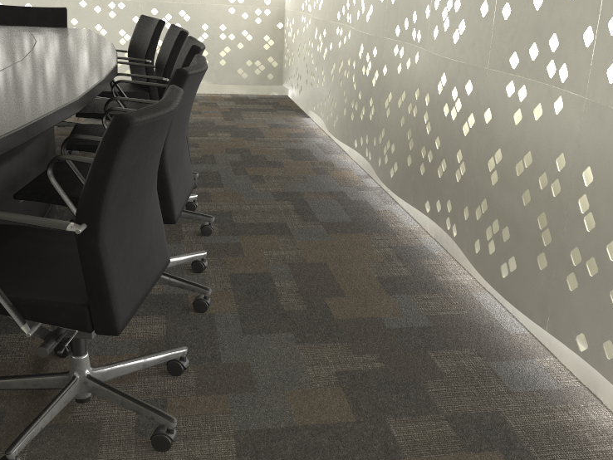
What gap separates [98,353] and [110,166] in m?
0.84

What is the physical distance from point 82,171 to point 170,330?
0.59 meters

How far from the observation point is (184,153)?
7.47ft

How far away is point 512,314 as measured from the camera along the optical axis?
2.39 metres

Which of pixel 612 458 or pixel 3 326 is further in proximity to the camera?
pixel 3 326

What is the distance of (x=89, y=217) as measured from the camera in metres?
1.40

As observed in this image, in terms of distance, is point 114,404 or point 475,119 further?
point 475,119

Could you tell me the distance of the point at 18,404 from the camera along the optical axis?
1.78 m

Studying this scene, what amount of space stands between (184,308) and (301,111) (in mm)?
3741

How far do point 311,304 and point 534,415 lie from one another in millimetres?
824

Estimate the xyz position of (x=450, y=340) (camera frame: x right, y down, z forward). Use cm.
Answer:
(43, 33, 220)

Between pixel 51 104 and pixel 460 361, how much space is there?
1.32 m

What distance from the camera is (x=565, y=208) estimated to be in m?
1.94

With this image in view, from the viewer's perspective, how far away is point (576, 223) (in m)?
1.88

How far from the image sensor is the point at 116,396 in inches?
66.4

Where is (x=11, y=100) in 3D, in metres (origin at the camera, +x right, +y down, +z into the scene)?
(-0.78, -0.34, 1.98)

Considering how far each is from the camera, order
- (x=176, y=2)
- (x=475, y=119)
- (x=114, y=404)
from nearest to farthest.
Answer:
(x=114, y=404), (x=475, y=119), (x=176, y=2)

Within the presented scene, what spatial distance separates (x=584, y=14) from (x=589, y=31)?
109mm

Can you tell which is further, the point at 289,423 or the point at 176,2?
the point at 176,2

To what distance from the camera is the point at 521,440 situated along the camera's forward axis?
5.66ft

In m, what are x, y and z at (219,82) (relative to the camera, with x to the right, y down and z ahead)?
(-0.74, -1.27, 6.35)

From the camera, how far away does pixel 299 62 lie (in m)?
5.64

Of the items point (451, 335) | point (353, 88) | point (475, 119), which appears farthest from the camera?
point (353, 88)
